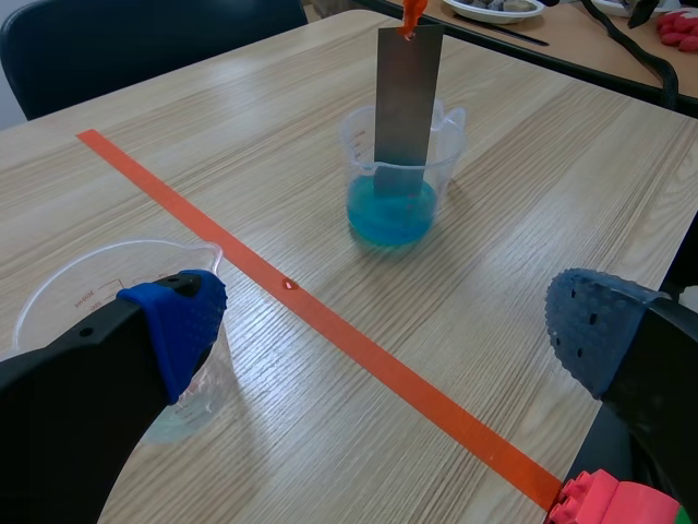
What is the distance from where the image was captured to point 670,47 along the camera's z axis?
2.214 ft

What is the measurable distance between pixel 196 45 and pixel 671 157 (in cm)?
62.2

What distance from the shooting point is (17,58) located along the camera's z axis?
48.2 cm

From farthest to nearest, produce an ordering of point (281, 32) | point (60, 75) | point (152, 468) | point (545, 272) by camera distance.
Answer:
1. point (281, 32)
2. point (60, 75)
3. point (545, 272)
4. point (152, 468)

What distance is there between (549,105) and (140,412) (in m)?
0.587

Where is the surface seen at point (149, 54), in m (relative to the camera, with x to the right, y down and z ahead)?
(-0.272, -0.291, 0.570)

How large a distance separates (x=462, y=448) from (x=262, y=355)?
0.138 meters

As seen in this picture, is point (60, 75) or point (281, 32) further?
point (281, 32)

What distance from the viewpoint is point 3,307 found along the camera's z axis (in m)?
0.304

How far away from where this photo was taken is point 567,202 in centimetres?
40.6

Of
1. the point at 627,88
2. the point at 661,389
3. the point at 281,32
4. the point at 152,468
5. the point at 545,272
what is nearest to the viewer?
the point at 661,389

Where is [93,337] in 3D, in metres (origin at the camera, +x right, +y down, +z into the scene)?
(-0.045, 0.012, 0.074)

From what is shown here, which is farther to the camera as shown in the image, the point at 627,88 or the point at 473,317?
the point at 627,88

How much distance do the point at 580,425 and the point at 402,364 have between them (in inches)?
4.50

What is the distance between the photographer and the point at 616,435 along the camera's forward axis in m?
0.254

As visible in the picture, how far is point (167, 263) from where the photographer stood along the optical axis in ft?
0.774

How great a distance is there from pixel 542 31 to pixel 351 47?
32.7 cm

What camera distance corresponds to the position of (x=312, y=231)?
36.7cm

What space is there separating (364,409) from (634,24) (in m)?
0.841

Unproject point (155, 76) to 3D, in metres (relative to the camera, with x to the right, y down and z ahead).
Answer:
(-0.255, -0.251, 0.550)

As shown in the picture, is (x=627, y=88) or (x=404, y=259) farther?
(x=627, y=88)

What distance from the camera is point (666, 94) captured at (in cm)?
55.0

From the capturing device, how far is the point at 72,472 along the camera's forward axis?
2.74 inches
